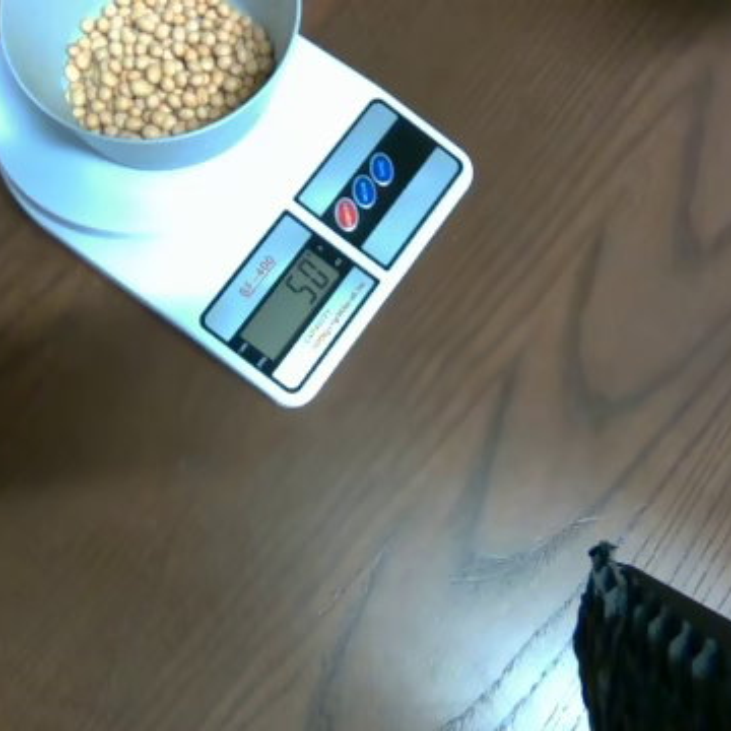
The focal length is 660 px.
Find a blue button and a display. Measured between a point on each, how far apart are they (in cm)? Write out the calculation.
Blue button: at (362, 185), depth ≈ 31.3 cm
Display: at (307, 283), depth ≈ 30.4 cm
Difference in the image plane ≈ 5.4 cm
Depth difference = 31.3 - 30.4 = 0.9 cm
Distance = √(difference in the image plane² + depth difference²) = √(5.4² + 0.9²) = 5.5 cm
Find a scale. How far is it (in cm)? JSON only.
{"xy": [262, 242], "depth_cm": 30.4}
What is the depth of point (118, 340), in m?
0.32
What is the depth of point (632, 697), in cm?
8.6
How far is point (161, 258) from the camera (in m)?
0.30
